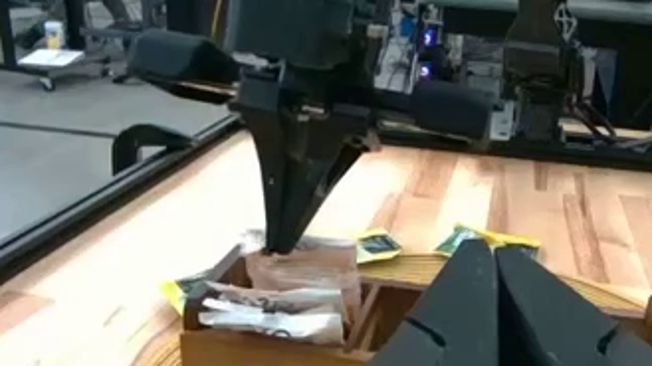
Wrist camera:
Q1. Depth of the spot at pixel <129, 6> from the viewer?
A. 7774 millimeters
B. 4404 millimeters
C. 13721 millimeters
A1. B.

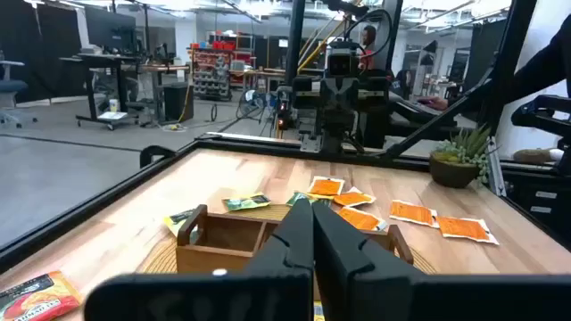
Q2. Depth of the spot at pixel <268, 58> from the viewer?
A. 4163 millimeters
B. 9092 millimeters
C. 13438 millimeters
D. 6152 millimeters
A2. A.

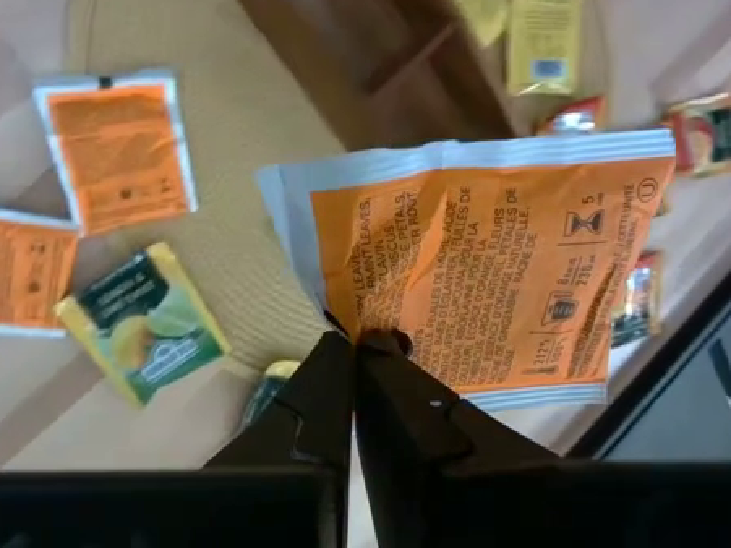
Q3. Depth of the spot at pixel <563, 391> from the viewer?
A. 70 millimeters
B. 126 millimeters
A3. B.

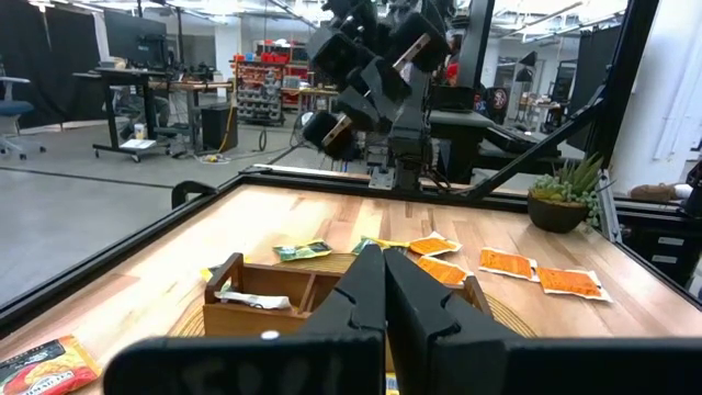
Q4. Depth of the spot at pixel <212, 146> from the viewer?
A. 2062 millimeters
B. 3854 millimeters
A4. B.

